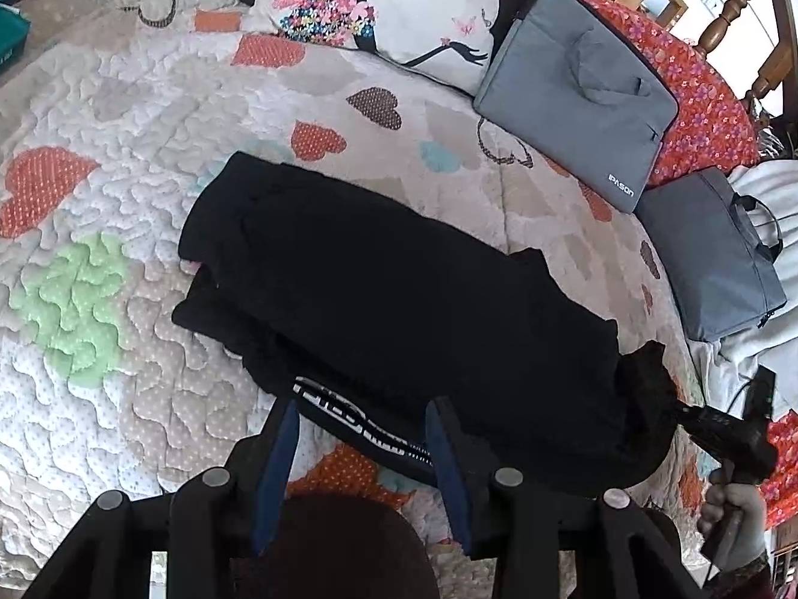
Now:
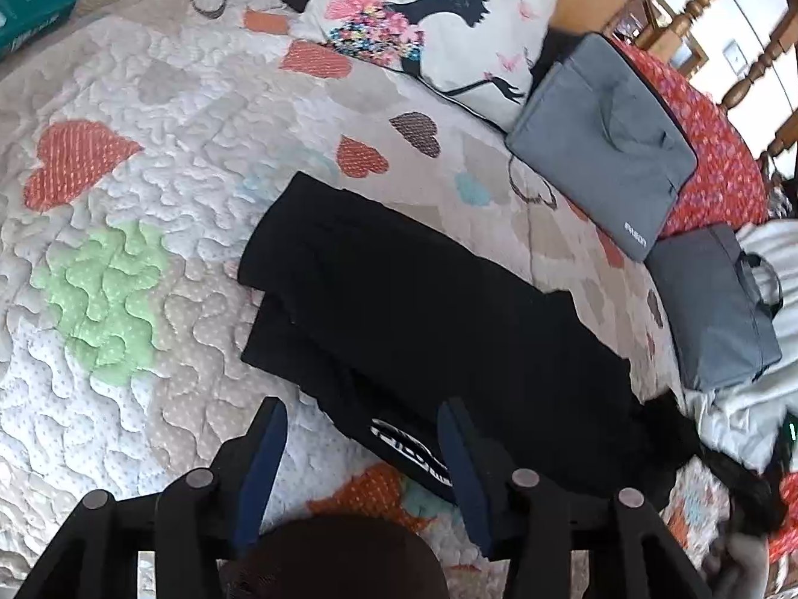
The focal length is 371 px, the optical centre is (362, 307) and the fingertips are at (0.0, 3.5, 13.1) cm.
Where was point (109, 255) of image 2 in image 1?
[75, 269]
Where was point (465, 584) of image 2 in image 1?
[458, 557]
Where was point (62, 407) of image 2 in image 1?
[46, 412]
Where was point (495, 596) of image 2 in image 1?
[489, 576]
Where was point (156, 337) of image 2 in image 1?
[121, 339]
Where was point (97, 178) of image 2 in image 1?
[60, 200]
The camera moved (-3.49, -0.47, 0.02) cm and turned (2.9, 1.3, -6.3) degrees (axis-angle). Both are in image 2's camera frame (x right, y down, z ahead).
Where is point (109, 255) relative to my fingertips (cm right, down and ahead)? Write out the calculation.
Same point in image 1: (75, 269)
Lens distortion: too large to triangulate
Depth ~ 18.5 cm
Right of the camera ~ -15.4 cm
Down from the camera ~ -3.1 cm
Offset = (right, down, depth) - fingertips = (-15.4, -3.1, 18.5) - (0.0, 3.5, 13.1) = (-15.4, -6.6, 5.4) cm
Would the fingertips close on that exact spot? no
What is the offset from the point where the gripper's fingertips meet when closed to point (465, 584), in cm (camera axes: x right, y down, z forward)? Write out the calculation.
Same point in image 1: (458, 557)
Lens distortion: too large to triangulate
Depth ~ 22.1 cm
Right of the camera ~ 8.0 cm
Down from the camera ~ 21.5 cm
Offset = (right, down, depth) - fingertips = (8.0, 21.5, 22.1) - (0.0, 3.5, 13.1) = (8.0, 18.0, 9.0) cm
Would the fingertips close on that exact spot? no
